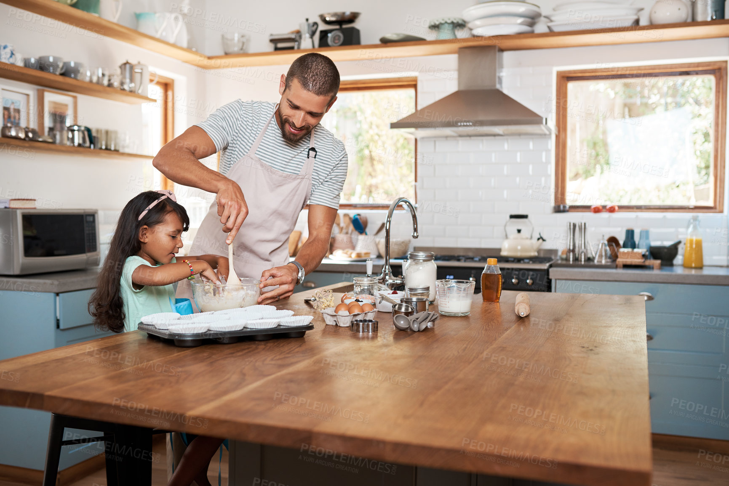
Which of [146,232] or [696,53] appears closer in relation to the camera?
[146,232]

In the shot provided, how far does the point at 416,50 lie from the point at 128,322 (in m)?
3.05

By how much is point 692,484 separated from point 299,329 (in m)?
2.50

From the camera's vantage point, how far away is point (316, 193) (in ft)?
8.31

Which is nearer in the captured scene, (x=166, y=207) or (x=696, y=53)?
(x=166, y=207)

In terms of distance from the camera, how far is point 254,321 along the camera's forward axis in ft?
4.57

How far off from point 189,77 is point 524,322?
380cm

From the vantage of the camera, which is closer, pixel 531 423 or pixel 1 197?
pixel 531 423

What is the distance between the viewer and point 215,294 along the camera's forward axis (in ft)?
5.23

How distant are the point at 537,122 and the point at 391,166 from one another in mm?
1320

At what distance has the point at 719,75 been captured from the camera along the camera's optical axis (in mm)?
3914

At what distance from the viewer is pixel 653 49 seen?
397cm

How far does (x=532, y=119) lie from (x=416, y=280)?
2025 millimetres

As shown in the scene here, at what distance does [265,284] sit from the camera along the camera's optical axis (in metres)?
1.83

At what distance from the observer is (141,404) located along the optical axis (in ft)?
3.04

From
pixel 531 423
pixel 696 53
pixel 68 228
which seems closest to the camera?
pixel 531 423

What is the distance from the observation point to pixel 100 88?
3600mm

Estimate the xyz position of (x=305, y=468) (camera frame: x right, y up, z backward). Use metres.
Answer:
(-0.13, -0.50, -1.36)

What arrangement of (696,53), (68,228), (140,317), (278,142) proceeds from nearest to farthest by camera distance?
(140,317) → (278,142) → (68,228) → (696,53)

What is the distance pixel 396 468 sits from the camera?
4.25 feet

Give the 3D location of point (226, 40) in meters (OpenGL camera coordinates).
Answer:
(-1.06, 1.56, -4.72)

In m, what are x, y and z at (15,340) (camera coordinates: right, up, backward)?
(-1.61, -0.45, -2.83)

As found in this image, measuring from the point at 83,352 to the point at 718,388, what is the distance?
329cm
